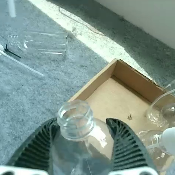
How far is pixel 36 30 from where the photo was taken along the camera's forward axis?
378 mm

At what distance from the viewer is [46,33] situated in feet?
1.23

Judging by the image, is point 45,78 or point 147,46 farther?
point 147,46

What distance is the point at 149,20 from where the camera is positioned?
0.43 metres

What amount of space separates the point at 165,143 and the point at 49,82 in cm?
21.5

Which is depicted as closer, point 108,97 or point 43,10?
point 108,97

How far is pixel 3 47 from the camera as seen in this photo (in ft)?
1.08

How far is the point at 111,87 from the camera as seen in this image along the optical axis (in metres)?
0.32

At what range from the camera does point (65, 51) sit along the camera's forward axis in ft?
1.16

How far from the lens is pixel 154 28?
0.43 meters

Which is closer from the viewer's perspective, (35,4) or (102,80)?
(102,80)

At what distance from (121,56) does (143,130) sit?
17.6 centimetres

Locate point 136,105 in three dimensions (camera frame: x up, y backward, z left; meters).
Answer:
(-0.033, -0.301, -0.088)

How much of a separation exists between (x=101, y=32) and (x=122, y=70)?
148mm

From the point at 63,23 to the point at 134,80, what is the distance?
0.740 ft

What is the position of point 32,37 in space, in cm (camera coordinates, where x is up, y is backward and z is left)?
(10.8, -36.3, 11.7)

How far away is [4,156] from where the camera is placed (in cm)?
22.2
